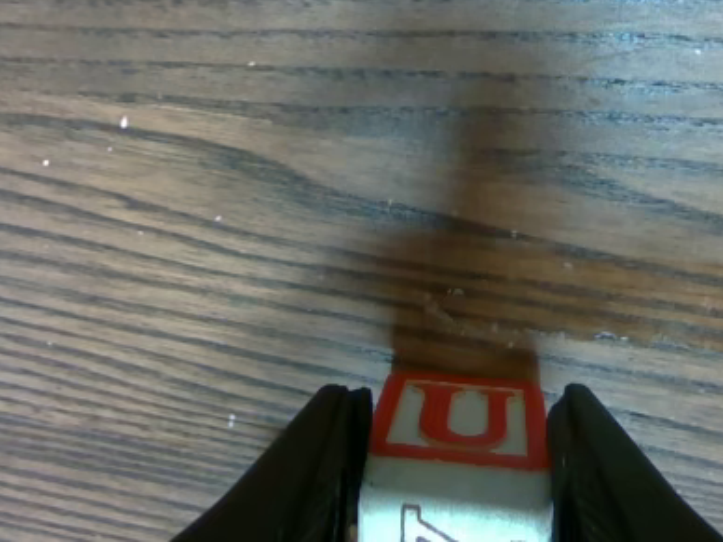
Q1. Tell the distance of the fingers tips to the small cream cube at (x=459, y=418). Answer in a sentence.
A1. The gap is 0.5 cm.

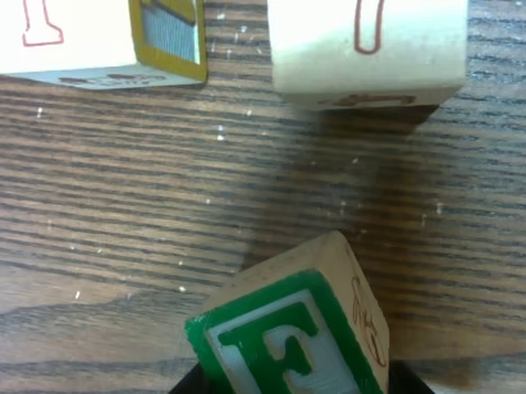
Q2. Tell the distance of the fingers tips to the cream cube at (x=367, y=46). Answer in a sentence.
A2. The gap is 7.1 cm.

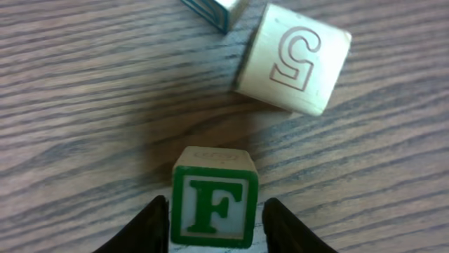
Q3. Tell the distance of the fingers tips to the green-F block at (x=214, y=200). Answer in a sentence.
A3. The gap is 1.8 cm.

